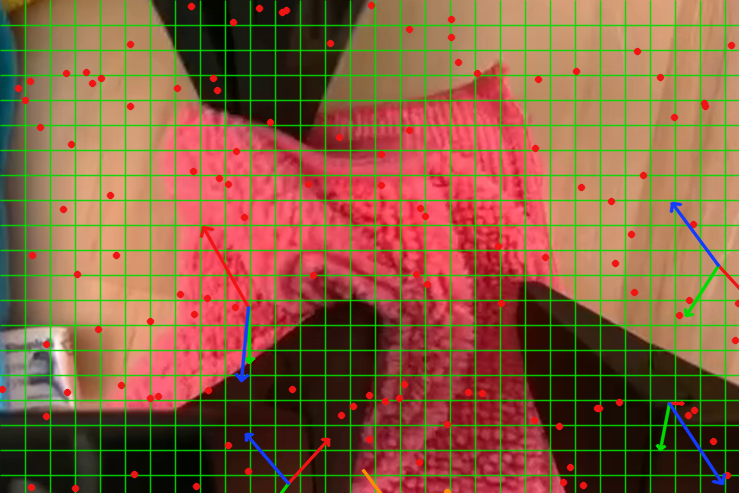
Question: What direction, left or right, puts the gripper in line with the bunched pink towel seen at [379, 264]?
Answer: left

